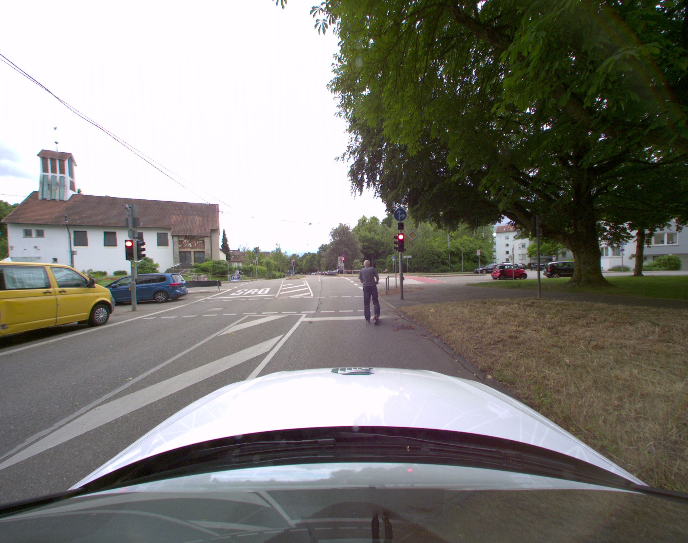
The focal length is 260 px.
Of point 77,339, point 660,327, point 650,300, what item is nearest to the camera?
point 660,327

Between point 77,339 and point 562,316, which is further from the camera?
point 77,339

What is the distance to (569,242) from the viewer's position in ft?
39.8

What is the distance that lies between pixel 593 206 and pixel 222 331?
19.2 meters

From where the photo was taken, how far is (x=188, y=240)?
42.3 meters

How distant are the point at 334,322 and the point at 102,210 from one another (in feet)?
170

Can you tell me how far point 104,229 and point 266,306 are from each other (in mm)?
44038

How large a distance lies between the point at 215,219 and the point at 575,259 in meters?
49.9

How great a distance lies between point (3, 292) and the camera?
5.61m

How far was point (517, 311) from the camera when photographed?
6196 millimetres

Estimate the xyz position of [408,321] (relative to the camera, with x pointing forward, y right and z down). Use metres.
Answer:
(7.51, 1.73, 1.47)

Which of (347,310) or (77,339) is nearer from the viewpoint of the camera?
(77,339)

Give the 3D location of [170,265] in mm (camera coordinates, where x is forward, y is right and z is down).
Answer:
(42537, -29403, -748)

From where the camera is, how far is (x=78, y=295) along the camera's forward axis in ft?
24.1

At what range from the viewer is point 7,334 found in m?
5.65

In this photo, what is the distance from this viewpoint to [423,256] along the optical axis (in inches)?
1731

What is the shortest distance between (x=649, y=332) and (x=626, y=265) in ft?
138

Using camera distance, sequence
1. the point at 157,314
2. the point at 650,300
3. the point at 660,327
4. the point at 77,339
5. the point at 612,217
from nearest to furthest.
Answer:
the point at 660,327
the point at 77,339
the point at 650,300
the point at 157,314
the point at 612,217

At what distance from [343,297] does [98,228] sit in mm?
45014

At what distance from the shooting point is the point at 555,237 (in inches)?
493

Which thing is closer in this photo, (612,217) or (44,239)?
(612,217)

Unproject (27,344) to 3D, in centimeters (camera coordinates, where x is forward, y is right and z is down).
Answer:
(607, -758, 173)

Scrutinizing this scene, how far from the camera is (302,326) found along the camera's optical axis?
703 centimetres
